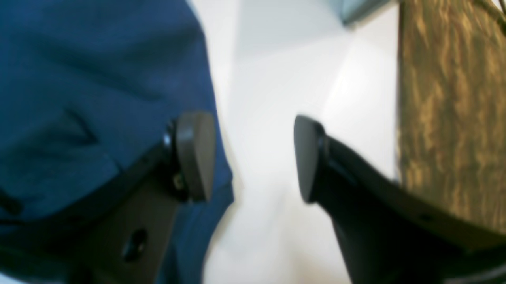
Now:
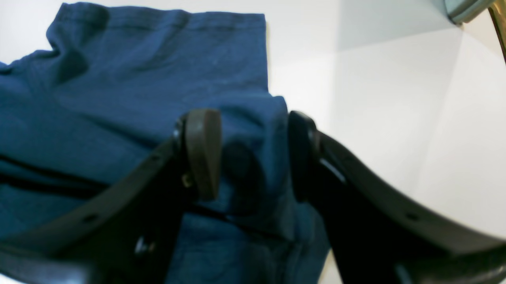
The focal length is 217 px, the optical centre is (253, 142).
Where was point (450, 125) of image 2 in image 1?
[329, 128]
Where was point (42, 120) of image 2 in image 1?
out of view
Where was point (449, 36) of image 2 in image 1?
[342, 41]
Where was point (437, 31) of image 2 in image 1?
[331, 36]
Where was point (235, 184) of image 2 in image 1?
hidden
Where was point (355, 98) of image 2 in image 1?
[249, 110]
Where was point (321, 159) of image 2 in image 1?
on the gripper
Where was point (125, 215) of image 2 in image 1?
on the gripper
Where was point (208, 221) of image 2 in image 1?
hidden
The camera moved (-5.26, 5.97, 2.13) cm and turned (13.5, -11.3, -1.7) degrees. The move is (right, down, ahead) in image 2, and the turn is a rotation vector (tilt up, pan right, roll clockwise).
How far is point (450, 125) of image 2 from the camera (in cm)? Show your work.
In image 1: (329, 128)
Lens distortion: small
Without the rotation = (329, 128) rotated by (-13.5, 11.3, 1.7) degrees = (383, 184)
Parallax in x = 383 − 450 = -67 px
Pixels from centre = 383 − 253 = 130 px
Depth = (focal length × move right − pixels from centre × move ahead) / parallax = (217 × (-5.26) − 130 × 2.13) / (-67) = (-1141.42 − 276.9) / (-67) = -1418.32 / (-67) = 21.2 cm
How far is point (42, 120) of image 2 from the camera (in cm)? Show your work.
In image 1: out of view, so can't triangulate
Estimated depth ≈ 13.4 cm
